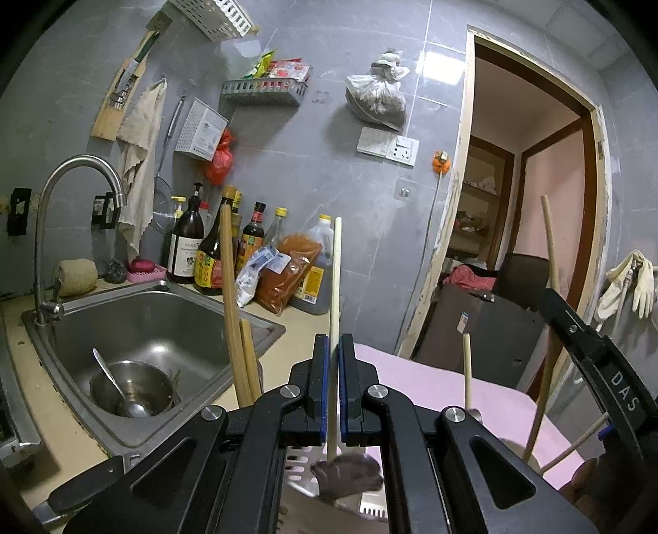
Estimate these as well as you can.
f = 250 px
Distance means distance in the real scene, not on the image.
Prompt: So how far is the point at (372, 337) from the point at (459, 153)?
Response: 62.8 cm.

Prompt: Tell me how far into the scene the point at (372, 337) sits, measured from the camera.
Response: 73.6 cm.

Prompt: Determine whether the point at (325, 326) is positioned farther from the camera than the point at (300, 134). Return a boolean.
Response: False

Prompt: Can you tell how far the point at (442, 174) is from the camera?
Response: 63.9 cm.

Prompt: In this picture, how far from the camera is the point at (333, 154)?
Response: 67.9 cm.

